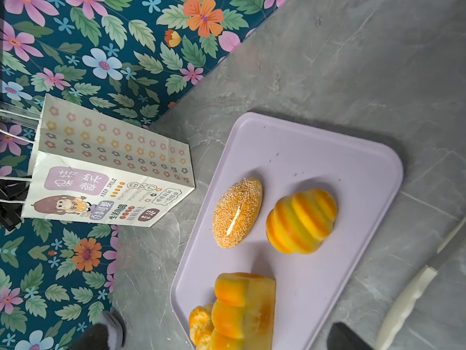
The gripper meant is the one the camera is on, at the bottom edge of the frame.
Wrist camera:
With the gripper as reference, the speckled bun located at (239, 204) sits to the right.
To be level with the tray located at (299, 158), the gripper must still advance 0.24 m.
Along the gripper's pointing direction, the speckled bun located at (239, 204) lies ahead of the fingertips by 0.23 m.
